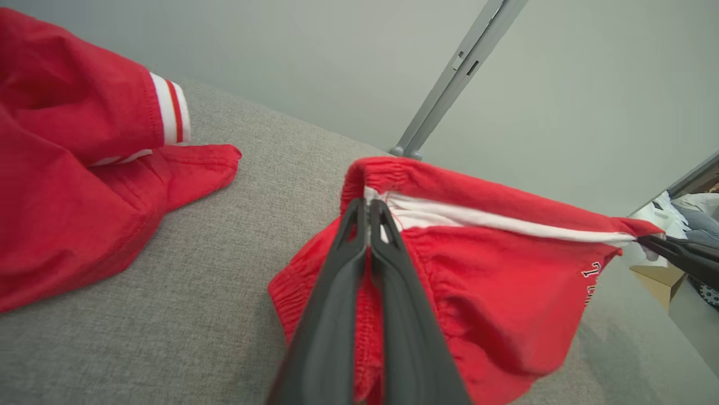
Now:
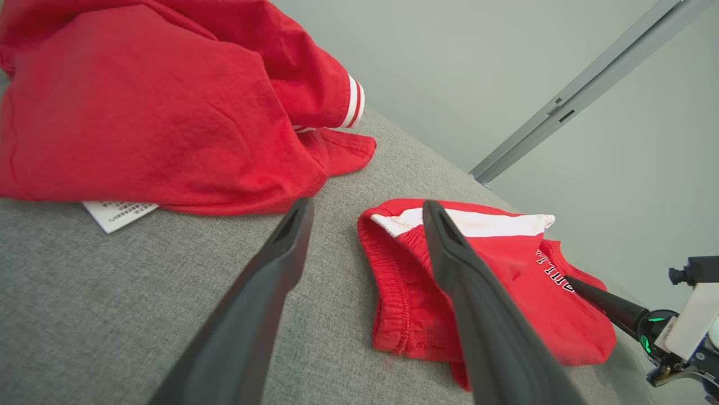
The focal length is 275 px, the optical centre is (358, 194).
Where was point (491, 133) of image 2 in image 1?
[406, 100]
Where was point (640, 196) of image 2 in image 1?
[557, 130]
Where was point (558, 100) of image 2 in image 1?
[461, 53]
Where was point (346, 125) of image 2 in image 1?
[173, 140]
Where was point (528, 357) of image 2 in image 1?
on the gripper
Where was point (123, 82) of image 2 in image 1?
out of view
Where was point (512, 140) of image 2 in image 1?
[428, 103]
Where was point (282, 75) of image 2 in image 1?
[56, 98]
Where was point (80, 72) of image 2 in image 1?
out of view
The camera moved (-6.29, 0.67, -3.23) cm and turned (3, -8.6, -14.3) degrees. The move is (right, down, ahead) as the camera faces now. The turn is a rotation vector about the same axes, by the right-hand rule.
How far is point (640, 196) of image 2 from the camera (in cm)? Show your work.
Same point in image 1: (557, 130)
Lens distortion: too large to triangulate
Depth by eye: about 62.7 cm
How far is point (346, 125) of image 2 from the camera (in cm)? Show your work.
Same point in image 1: (173, 140)
Lens distortion: small
Without the rotation = (173, 140) rotated by (-3, 8.6, 14.3) degrees = (244, 123)
Shift in x = 244 - 346 = -102 px
Pixels from centre = 244 - 358 = -114 px
Depth = (focal length * move right - pixels from centre * move ahead) / shift = (275 * (-6.29) - (-114) * (-3.23)) / (-102) = (-1729.75 - 368.22) / (-102) = -2097.97 / (-102) = 20.6 cm
